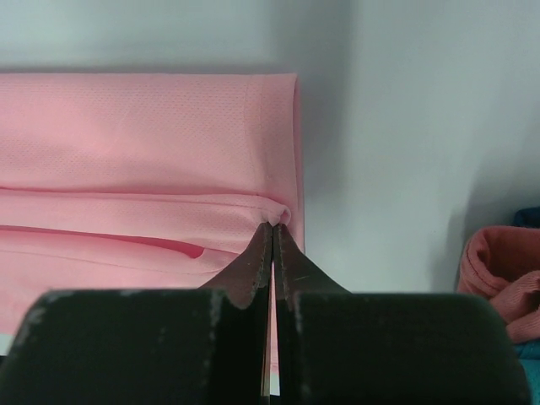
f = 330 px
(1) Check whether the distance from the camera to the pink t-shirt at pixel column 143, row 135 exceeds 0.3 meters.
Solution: No.
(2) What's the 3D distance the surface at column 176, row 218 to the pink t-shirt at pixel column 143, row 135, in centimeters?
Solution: 4.3 centimeters.
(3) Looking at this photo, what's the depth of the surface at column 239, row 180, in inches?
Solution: 6.0 inches.
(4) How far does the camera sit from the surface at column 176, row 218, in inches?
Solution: 6.5 inches.
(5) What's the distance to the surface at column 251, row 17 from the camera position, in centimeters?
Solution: 12.3 centimeters.
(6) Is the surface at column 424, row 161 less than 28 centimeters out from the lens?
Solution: Yes.
